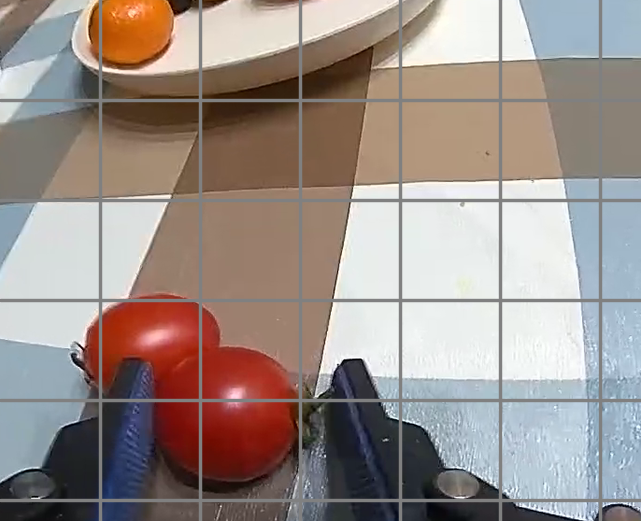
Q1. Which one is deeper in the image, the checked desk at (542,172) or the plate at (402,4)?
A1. The plate.

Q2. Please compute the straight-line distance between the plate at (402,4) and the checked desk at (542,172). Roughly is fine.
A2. About 89mm.

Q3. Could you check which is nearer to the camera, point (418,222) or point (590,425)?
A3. Point (590,425).

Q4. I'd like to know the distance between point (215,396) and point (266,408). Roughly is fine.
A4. About 12mm.

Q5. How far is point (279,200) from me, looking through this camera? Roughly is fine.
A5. About 193mm.

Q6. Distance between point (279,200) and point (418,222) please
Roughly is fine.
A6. About 49mm.

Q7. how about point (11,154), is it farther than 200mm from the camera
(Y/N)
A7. Y.

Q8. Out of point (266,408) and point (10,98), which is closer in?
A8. Point (266,408).

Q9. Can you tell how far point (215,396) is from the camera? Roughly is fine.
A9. About 121mm.

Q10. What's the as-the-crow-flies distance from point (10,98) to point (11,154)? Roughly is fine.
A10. About 73mm.

